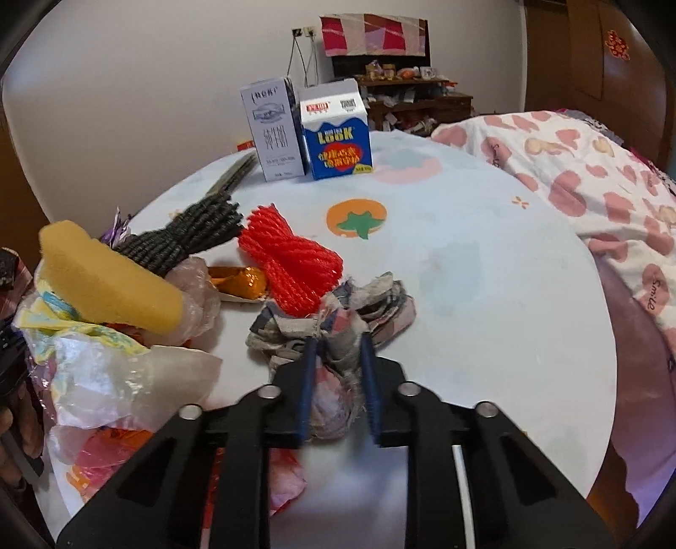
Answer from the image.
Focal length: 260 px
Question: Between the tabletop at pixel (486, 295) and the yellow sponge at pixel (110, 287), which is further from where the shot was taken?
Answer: tabletop

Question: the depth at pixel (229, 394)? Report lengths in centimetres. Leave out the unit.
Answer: 13.5

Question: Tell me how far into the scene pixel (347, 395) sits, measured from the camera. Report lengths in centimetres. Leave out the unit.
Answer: 10.6

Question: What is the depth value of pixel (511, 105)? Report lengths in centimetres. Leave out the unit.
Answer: 238.7

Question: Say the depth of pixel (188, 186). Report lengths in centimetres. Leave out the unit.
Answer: 35.3

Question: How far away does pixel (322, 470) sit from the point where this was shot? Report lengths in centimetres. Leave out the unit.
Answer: 10.0

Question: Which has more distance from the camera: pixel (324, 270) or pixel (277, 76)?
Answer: pixel (277, 76)

